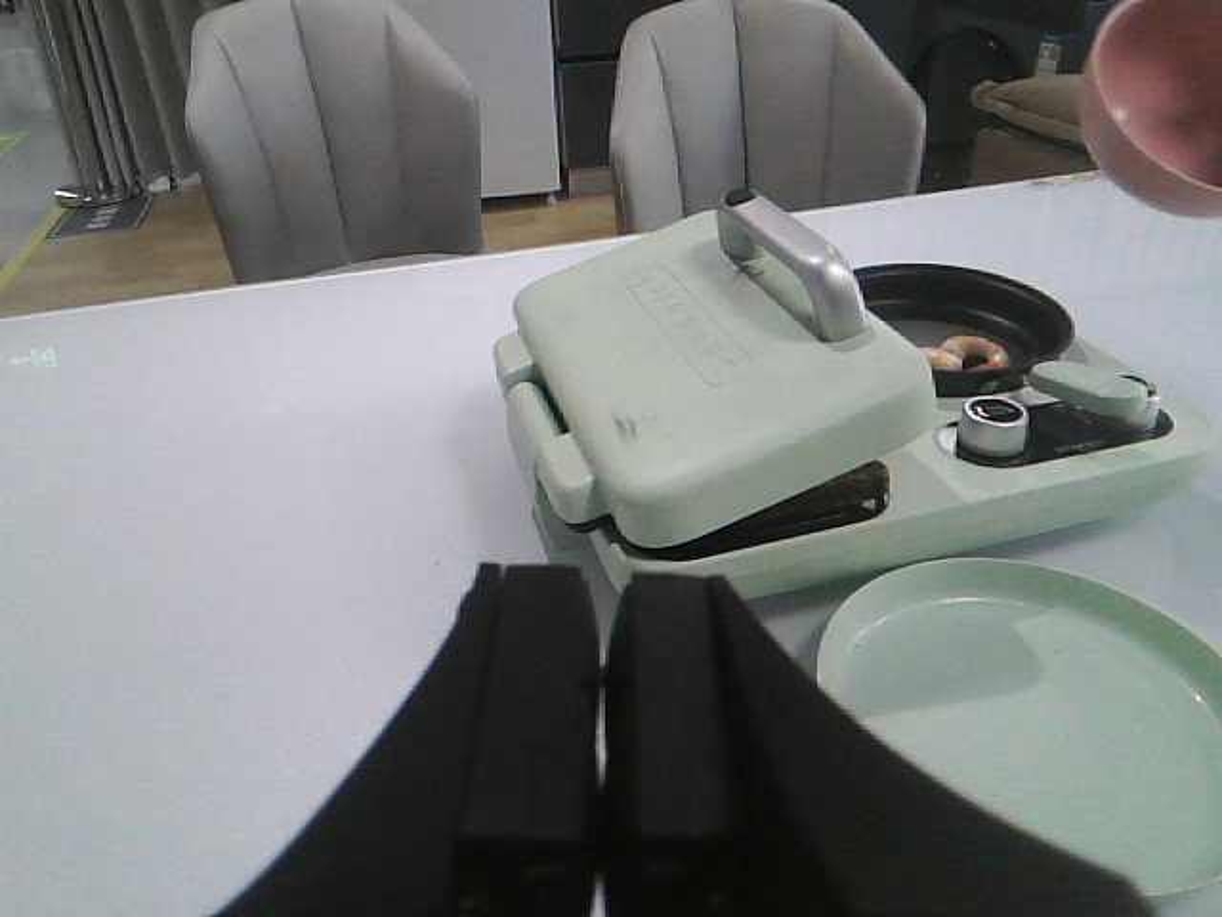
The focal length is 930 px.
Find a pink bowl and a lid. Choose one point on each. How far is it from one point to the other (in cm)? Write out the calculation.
Pink bowl: pixel (1152, 86), depth ≈ 49.1 cm
Lid: pixel (715, 381), depth ≈ 46.3 cm
Difference in the image plane ≈ 27.7 cm
Depth difference = 49.1 - 46.3 = 2.8 cm
Straight-line distance = sqrt(difference in the image plane^2 + depth difference^2) = sqrt(27.7^2 + 2.8^2) = 27.8 cm
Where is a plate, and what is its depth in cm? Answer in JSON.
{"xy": [1054, 698], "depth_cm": 42.4}
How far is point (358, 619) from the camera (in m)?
0.494
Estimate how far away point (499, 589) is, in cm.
10.6
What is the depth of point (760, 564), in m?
0.443
